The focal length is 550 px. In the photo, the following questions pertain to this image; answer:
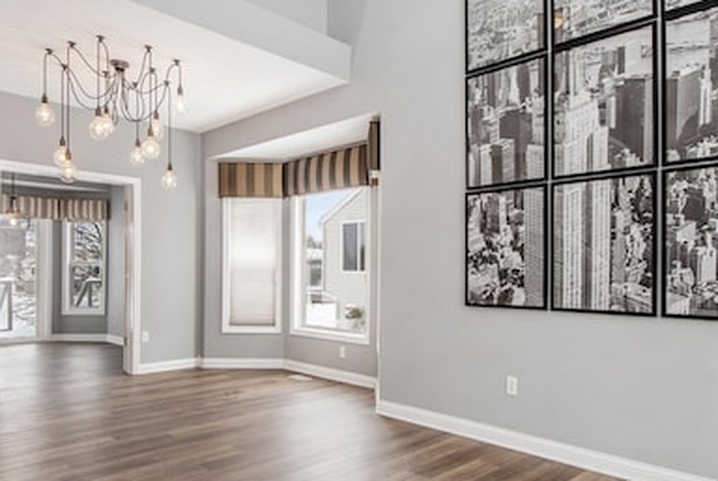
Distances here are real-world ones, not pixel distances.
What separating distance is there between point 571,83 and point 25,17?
3655mm

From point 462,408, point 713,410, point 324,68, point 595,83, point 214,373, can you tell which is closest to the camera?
point 713,410

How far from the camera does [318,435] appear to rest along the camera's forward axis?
403cm

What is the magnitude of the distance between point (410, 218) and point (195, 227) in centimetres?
350

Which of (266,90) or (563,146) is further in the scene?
(266,90)

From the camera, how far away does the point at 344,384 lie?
19.3ft

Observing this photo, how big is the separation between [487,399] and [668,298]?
57.4 inches

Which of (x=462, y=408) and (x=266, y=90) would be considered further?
(x=266, y=90)

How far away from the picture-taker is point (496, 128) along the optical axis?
12.9 ft

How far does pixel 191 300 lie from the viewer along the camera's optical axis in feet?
22.6

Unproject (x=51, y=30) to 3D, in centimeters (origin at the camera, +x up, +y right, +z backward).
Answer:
(147, -217, -399)

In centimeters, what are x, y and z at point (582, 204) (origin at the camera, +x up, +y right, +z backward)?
(22, 143, -346)

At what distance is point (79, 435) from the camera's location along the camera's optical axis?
408cm

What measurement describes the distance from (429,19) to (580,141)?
5.57 feet

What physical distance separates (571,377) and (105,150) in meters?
5.37

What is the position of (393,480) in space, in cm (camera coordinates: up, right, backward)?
(-142, 21, -318)

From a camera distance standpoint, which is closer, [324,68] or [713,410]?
[713,410]

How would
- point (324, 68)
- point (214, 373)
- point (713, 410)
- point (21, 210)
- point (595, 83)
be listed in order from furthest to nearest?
point (21, 210), point (214, 373), point (324, 68), point (595, 83), point (713, 410)

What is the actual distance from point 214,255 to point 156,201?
0.94 m

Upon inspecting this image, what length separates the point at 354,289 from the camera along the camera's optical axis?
6348 millimetres

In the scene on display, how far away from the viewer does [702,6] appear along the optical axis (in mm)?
3029

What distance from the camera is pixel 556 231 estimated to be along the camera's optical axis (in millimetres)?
3597

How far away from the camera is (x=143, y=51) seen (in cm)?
437
